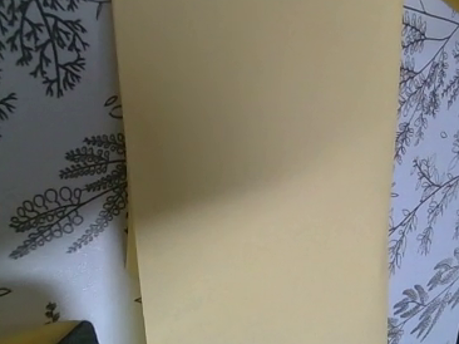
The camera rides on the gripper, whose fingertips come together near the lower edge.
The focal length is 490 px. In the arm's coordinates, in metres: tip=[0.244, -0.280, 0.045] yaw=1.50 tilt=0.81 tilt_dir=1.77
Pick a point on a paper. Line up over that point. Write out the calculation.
Paper: pixel (251, 137)
Spot straight below the gripper: (182, 286)
Gap right in the image ≈ 0.022 m
Gap up in the image ≈ 0.033 m
Image right, in the arm's axes = (cos(yaw), sin(yaw)) = (cos(1.50), sin(1.50)) = (0.071, 0.997)
Image up, in the arm's axes = (-sin(yaw), cos(yaw)) = (-0.997, 0.071)
Move = gap right · image right + gap up · image up = 0.022 · (0.071, 0.997) + 0.033 · (-0.997, 0.071) = (-0.031, 0.024) m
New position = tip + move = (0.244, -0.280) + (-0.031, 0.024) = (0.213, -0.256) m
Length of the move = √((-0.031)² + 0.024²) = 0.039 m
Lined up already (within 0.02 m)? 0.039 ≥ 0.02, so no
